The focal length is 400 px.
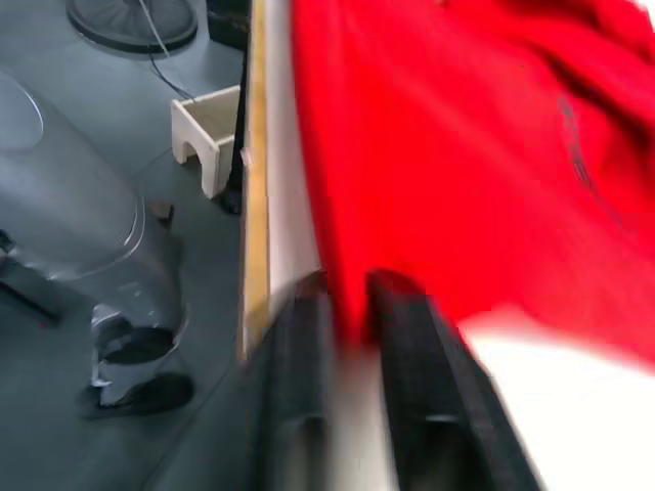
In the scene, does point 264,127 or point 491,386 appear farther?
point 264,127

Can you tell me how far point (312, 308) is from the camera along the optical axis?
7.5 centimetres

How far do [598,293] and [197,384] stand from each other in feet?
2.553

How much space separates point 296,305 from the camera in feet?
0.252

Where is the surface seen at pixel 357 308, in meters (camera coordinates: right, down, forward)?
(0.007, 0.014, 0.088)

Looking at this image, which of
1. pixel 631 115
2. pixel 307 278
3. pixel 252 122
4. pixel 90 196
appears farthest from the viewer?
pixel 90 196

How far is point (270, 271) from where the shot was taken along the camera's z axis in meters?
0.104

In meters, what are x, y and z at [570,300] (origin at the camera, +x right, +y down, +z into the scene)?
(0.077, 0.018, 0.126)

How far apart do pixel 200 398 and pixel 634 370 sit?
2.576ft

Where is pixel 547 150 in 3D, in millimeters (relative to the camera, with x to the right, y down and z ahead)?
(95, -40, 172)

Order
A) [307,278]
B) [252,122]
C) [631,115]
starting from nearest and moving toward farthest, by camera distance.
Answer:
[307,278] < [252,122] < [631,115]

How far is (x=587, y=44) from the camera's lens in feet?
0.679

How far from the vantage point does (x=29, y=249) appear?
0.282 m

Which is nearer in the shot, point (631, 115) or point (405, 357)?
point (405, 357)

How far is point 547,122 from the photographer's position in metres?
0.180

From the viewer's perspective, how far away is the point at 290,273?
0.104m

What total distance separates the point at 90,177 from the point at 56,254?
6.5 cm

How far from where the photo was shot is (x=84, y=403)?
0.695 metres

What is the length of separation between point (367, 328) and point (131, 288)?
0.327 metres

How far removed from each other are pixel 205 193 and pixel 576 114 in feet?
2.892

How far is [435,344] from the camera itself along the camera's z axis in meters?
0.069

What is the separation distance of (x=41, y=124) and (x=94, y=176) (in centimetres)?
4.4

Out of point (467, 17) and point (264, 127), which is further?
point (467, 17)
